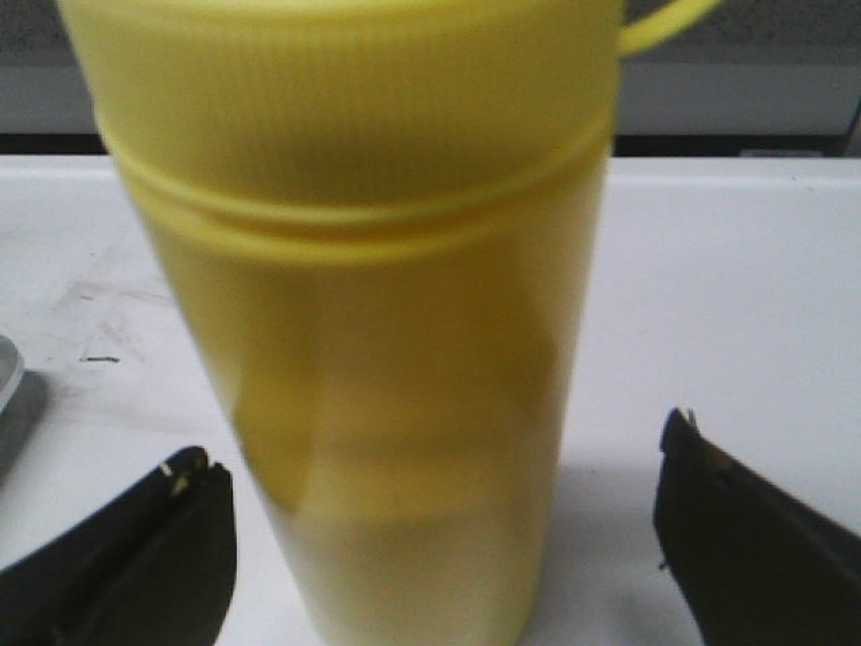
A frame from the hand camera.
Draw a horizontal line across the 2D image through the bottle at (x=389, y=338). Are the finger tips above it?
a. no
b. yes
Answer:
a
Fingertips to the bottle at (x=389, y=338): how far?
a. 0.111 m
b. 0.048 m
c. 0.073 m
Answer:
b
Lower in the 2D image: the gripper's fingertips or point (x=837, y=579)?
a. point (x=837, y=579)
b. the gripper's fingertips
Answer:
a
